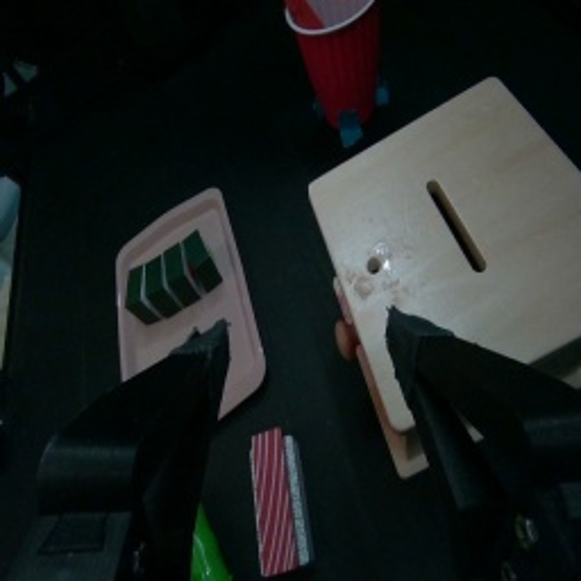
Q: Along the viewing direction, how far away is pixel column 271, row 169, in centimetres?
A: about 45.6 cm
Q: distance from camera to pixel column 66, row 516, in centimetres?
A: about 7.0 cm
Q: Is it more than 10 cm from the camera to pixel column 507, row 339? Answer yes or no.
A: yes
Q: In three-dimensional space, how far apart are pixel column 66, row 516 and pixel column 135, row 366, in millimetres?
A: about 346 mm
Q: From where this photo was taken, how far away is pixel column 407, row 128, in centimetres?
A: about 26.0 cm
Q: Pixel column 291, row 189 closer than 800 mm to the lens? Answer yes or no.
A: yes
